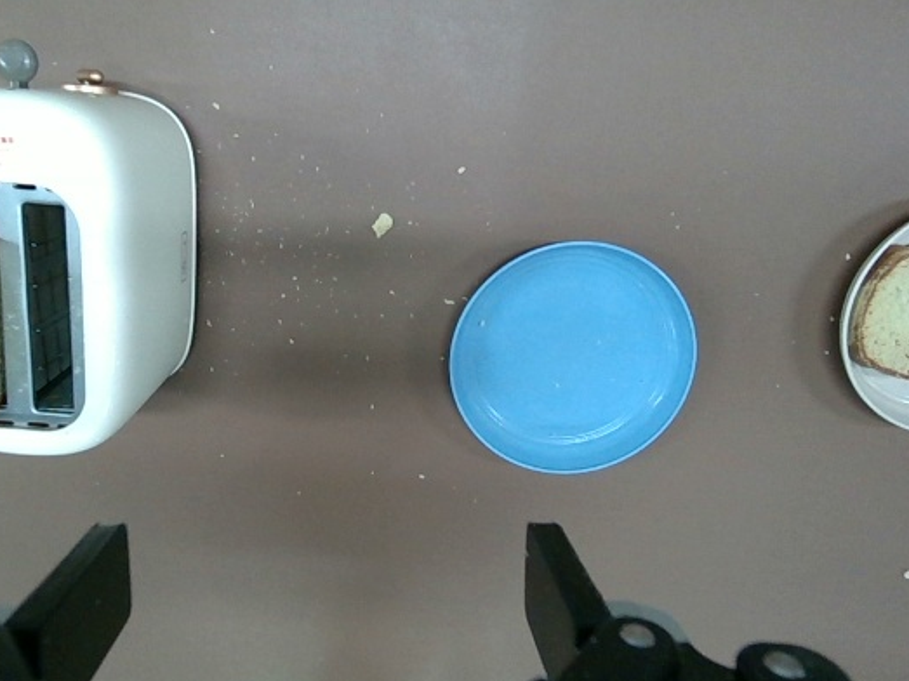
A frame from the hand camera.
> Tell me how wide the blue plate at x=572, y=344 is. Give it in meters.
0.197
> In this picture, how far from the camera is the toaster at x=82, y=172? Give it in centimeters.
37.1
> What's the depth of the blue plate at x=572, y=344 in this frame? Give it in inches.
21.8
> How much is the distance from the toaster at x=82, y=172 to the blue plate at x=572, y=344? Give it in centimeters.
39.0
